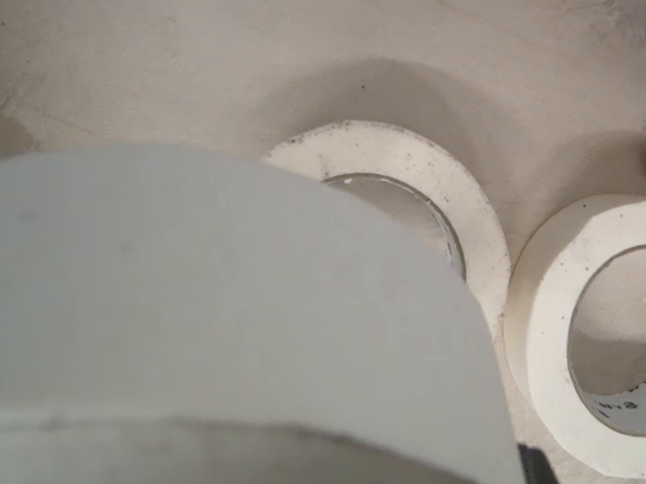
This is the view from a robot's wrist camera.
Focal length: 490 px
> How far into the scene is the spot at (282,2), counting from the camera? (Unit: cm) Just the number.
21.8
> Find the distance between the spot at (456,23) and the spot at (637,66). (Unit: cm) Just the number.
9.3
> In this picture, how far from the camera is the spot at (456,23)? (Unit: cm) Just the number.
21.2
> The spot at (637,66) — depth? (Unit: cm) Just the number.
20.6
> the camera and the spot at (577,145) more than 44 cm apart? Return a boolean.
false
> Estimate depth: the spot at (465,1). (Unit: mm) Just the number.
211
